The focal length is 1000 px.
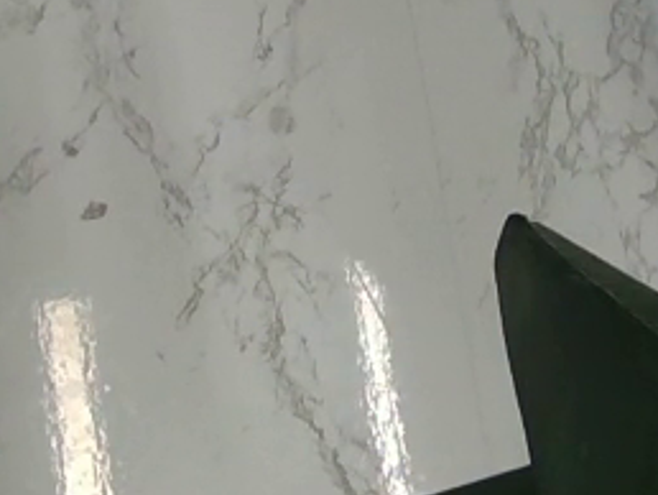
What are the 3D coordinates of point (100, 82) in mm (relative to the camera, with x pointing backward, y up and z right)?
(-381, 64, -90)

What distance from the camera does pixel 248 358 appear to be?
0.409 m

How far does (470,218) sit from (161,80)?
163 mm

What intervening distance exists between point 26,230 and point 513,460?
24.7 centimetres

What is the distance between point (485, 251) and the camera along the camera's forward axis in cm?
47.8

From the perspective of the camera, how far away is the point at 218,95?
1.341ft

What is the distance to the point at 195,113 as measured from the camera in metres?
0.402

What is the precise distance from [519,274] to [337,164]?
0.298 m

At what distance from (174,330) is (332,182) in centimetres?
9.6

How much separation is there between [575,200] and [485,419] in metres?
0.119

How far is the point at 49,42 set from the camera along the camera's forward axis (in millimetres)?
371

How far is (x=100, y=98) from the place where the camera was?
381mm

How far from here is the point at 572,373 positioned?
12.3 cm

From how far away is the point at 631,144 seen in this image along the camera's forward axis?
0.535 meters

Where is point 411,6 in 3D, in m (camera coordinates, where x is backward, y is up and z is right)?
(-0.466, 0.113, 0.039)

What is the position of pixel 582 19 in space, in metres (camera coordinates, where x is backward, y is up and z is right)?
(-0.524, 0.119, 0.131)

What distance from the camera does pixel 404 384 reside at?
44.9 centimetres

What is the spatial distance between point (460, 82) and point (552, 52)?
0.064m
